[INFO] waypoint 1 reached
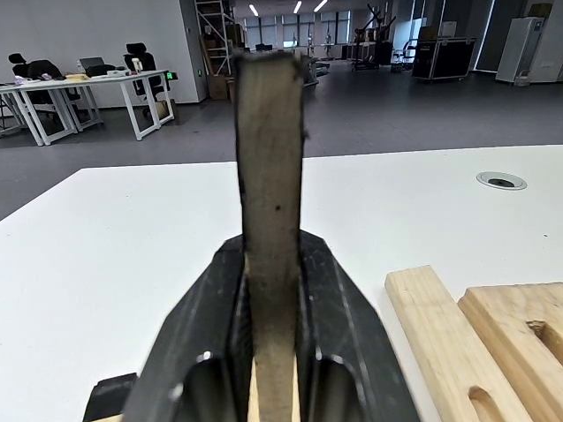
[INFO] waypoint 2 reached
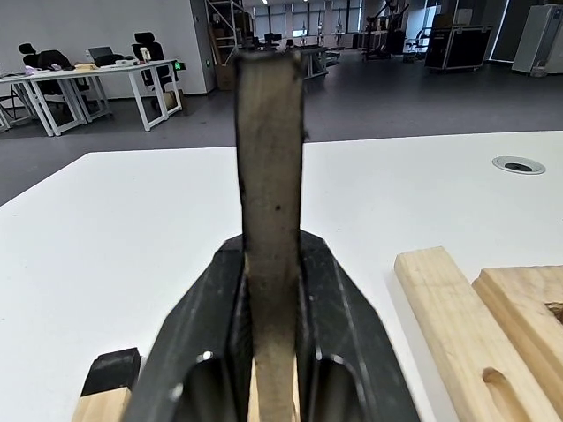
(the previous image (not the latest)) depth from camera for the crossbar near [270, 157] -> 6.0 cm
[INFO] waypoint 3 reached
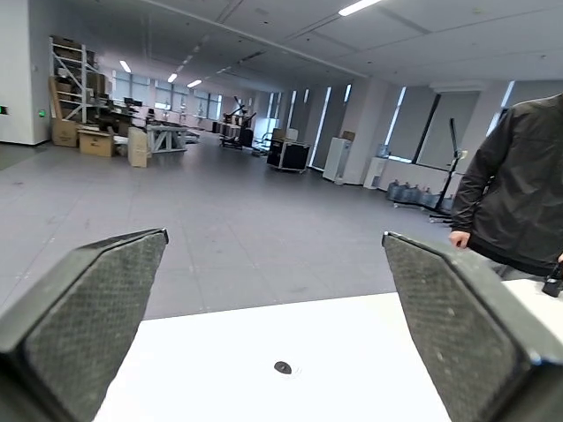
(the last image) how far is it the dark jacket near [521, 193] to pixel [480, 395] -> 129.5 cm
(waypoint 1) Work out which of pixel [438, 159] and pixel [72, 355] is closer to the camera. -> pixel [72, 355]
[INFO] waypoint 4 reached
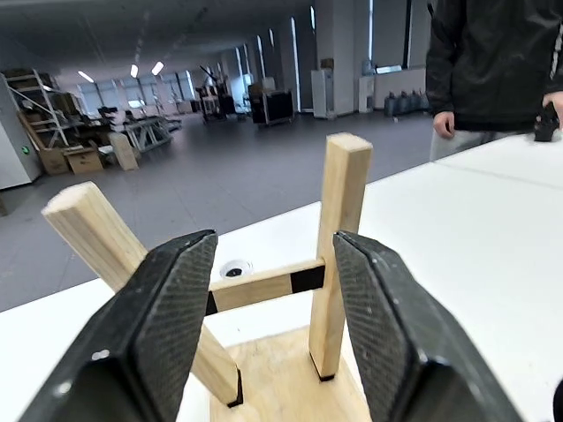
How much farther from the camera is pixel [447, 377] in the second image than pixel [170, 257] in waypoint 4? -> 7.6 cm
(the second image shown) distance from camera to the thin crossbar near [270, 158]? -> 5.9 cm
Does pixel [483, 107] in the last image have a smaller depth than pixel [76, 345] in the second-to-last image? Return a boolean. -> false
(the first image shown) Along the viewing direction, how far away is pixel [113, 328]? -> 22.2 cm
